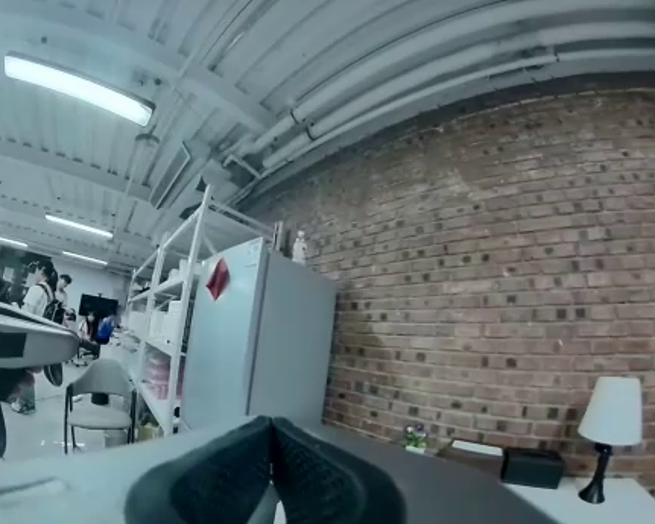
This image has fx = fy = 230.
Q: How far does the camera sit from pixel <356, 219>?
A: Approx. 143.0 cm.
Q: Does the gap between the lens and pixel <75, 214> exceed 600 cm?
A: No.
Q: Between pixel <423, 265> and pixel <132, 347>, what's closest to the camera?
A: Pixel <423, 265>.
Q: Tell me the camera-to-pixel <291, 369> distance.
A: Approx. 87.5 cm.
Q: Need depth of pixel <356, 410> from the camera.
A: Approx. 100.4 cm.
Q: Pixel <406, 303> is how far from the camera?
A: Approx. 108.1 cm.
